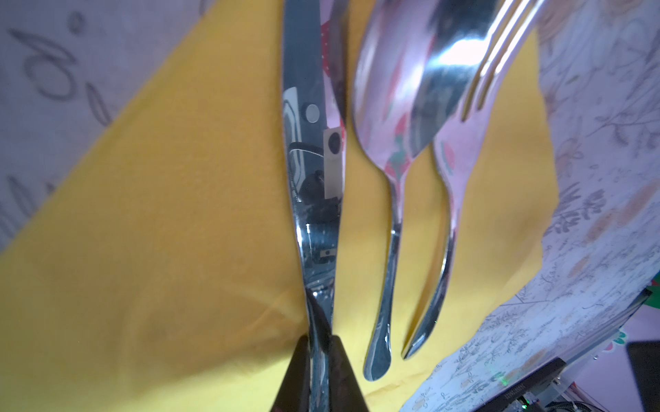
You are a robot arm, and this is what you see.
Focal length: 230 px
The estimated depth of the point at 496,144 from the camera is 8cm.
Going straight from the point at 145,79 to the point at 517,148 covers 12cm.
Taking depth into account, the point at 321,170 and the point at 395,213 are 3cm apart.
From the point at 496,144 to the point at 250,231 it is 9cm.
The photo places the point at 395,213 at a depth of 8cm.
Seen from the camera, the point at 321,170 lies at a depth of 6cm.
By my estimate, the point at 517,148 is 9cm from the camera.
